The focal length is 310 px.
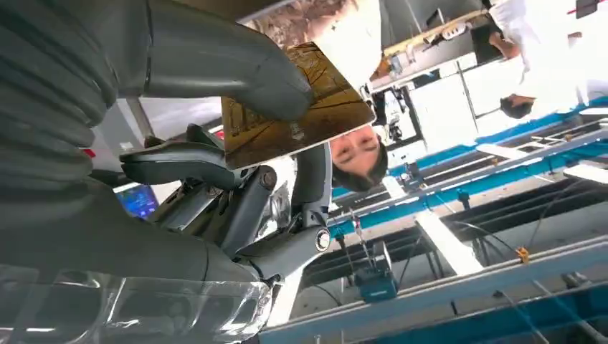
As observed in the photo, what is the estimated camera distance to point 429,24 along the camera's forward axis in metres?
2.457

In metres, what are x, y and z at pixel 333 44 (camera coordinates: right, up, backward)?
(0.078, 0.342, -0.816)

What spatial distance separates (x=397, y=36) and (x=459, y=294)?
209.7cm

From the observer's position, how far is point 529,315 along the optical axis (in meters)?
2.252

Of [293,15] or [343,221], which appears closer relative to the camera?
[293,15]

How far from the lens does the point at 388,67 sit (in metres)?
2.968

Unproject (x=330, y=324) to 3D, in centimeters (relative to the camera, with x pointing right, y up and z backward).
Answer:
(21.7, -121.5, -250.0)

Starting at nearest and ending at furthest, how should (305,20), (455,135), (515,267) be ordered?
(305,20)
(515,267)
(455,135)

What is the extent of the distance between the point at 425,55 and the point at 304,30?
7.741ft

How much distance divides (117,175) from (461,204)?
183.04 inches

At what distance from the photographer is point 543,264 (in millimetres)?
2221

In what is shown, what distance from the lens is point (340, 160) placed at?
0.837 meters

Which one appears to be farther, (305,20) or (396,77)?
(396,77)

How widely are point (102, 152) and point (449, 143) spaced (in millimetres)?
7072

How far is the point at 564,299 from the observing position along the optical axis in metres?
2.211

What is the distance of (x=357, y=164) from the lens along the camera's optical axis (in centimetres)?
83.1

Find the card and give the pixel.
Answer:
[325, 119]

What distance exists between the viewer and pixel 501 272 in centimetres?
226.6
